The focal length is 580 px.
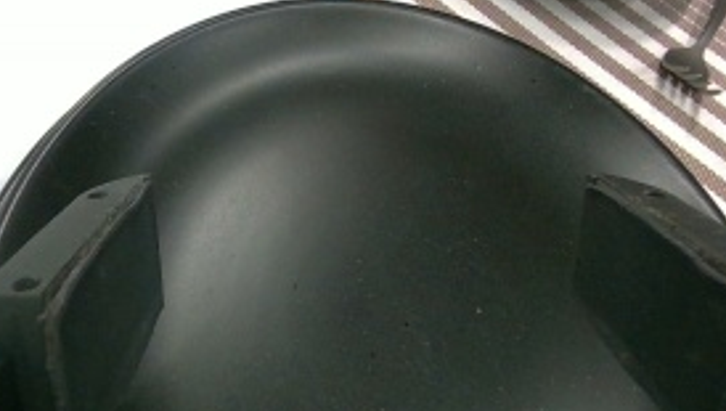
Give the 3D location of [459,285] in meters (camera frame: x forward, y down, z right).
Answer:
(0.174, 0.023, 0.028)

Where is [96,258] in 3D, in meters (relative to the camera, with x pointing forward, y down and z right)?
(0.071, 0.007, -0.034)

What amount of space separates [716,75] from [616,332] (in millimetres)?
257

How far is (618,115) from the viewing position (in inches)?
7.92

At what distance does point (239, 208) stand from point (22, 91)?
0.281 ft

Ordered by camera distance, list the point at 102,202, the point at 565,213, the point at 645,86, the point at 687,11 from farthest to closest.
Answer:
the point at 687,11 > the point at 645,86 > the point at 565,213 > the point at 102,202

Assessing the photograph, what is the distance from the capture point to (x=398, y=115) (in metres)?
0.194

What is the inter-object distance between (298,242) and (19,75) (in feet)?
0.361

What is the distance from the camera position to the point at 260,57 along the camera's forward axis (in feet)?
0.584

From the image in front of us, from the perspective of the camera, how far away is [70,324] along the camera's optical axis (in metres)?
0.063

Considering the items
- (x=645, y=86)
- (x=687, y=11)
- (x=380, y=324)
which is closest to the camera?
(x=380, y=324)

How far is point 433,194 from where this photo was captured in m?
0.186

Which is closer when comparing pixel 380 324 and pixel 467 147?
pixel 380 324

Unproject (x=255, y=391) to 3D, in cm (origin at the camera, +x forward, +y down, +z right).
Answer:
(14.1, 4.5, -2.7)

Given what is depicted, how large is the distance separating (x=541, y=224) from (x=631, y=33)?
6.10 inches

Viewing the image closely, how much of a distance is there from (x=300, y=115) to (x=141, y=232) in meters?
0.103

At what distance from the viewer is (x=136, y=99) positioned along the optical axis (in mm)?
153

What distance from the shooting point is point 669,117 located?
26.9cm

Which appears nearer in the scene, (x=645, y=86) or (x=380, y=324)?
(x=380, y=324)

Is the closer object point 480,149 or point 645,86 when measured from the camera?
point 480,149

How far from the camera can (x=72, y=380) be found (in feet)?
0.210

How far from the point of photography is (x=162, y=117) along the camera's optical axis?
0.158 m

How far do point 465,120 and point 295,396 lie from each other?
0.354 ft
